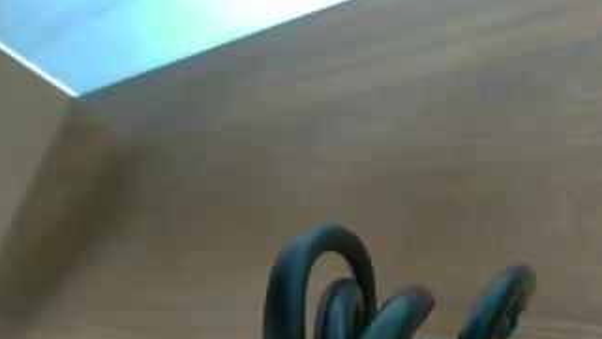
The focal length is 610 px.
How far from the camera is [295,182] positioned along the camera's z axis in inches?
24.30

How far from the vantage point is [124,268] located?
2.412 feet

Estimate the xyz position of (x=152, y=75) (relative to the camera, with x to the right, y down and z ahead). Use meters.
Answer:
(-0.232, -0.147, 0.972)

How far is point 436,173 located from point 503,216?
0.08 m

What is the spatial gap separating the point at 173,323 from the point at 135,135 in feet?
1.18

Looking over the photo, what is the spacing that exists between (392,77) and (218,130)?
251 mm

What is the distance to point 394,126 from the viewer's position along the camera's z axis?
22.38 inches

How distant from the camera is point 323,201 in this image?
576 millimetres

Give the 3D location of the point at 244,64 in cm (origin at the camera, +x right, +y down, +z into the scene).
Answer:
(-7.3, -13.7, 80.5)

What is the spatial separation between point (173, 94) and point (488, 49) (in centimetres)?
49.3

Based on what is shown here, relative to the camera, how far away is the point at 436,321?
43.8 centimetres

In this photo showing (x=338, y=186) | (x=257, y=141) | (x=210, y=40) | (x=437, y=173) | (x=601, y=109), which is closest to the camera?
(x=601, y=109)

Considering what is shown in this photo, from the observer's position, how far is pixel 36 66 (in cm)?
107.5

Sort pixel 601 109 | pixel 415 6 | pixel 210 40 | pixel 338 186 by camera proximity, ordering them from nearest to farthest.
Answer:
pixel 601 109, pixel 338 186, pixel 415 6, pixel 210 40

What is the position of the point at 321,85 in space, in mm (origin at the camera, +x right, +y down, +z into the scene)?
(23, -93, 674)

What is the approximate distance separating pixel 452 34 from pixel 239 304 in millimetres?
329

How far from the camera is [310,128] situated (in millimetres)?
646

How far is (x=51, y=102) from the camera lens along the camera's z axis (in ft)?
3.61

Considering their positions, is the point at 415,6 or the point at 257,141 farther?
the point at 257,141

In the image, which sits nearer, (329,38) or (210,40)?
(329,38)

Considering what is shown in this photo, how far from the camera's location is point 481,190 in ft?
1.54

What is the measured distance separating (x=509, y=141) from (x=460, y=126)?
5.2 cm

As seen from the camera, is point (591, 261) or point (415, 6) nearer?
point (591, 261)
